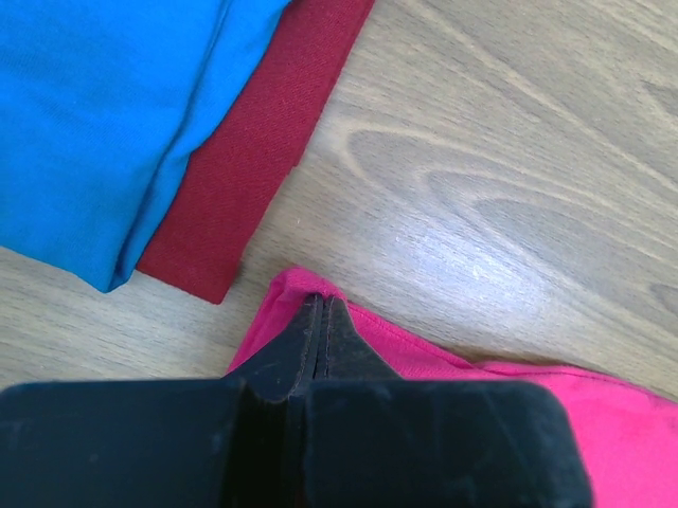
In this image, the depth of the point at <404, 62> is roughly 15.2 centimeters.
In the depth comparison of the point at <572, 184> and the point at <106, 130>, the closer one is the point at <106, 130>.
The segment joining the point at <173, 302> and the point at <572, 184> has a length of 16.5 centimeters.
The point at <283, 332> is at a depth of 10.5 centimeters.
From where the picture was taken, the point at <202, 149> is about 13.1 centimeters away.
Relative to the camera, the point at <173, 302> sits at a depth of 15.0 centimeters.
